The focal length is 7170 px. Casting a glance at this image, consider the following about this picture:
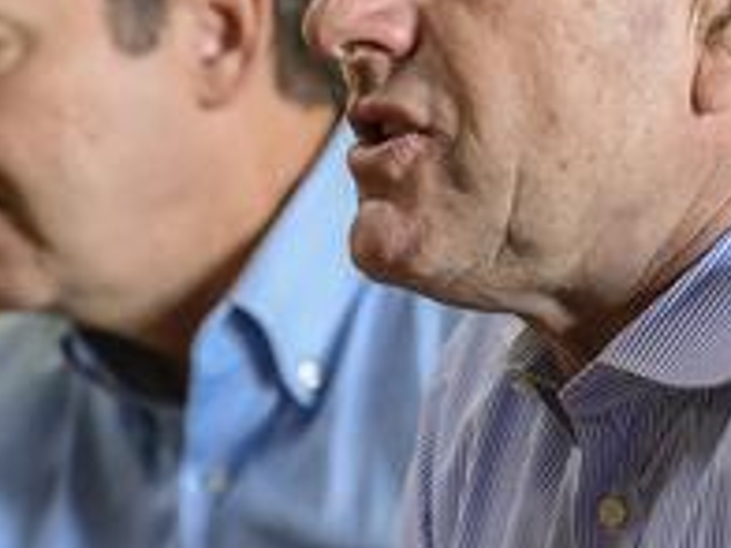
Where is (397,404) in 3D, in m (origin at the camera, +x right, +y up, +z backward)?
(0.02, -0.07, -3.97)

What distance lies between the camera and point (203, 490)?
4.01 meters

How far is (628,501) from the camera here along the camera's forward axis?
8.72ft

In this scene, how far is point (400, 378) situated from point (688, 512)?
1449 mm

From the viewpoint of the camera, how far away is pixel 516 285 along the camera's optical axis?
2725 mm

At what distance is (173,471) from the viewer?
13.5ft

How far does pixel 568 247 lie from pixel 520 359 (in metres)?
0.17

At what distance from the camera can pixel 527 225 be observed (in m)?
2.70

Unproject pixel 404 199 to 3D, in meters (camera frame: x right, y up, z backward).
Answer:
(0.02, 0.03, -2.77)

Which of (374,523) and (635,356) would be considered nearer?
(635,356)

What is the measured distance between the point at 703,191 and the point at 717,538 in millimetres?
256

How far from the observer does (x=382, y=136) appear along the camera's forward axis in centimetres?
279

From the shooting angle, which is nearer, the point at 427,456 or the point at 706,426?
the point at 706,426

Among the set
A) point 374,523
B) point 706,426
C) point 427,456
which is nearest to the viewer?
point 706,426

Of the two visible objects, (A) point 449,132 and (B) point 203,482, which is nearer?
(A) point 449,132

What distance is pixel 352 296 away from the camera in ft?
13.2

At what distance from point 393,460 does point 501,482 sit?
1.01 m

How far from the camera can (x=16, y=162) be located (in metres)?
4.18

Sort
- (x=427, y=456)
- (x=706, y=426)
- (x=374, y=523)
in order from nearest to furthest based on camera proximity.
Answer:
1. (x=706, y=426)
2. (x=427, y=456)
3. (x=374, y=523)

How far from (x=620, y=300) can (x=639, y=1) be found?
5.5 inches

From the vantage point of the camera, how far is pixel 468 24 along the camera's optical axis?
8.85 feet

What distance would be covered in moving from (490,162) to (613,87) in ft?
0.23

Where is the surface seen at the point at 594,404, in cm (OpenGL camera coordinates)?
(9, -5, -268)
